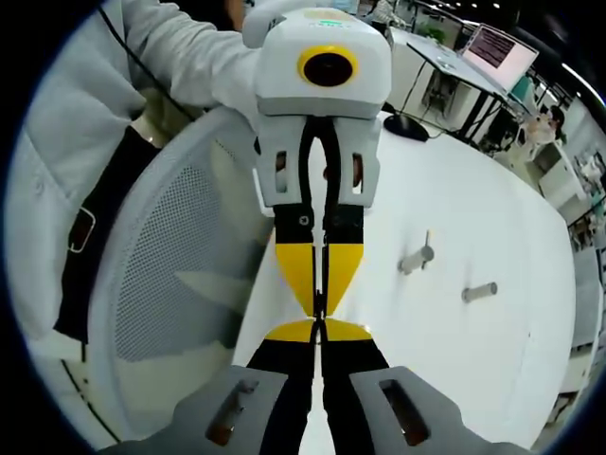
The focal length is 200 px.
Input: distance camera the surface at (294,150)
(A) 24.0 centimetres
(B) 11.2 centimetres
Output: B
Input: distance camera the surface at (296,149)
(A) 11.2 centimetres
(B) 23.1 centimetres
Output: A
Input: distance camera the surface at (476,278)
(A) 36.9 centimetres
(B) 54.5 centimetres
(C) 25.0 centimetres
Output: C
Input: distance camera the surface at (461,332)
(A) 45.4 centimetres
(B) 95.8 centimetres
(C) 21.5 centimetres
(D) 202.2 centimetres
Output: C
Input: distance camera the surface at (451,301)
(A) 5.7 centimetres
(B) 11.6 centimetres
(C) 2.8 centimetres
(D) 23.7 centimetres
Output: D
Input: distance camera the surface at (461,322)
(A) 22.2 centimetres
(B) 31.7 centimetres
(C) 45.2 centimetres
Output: A
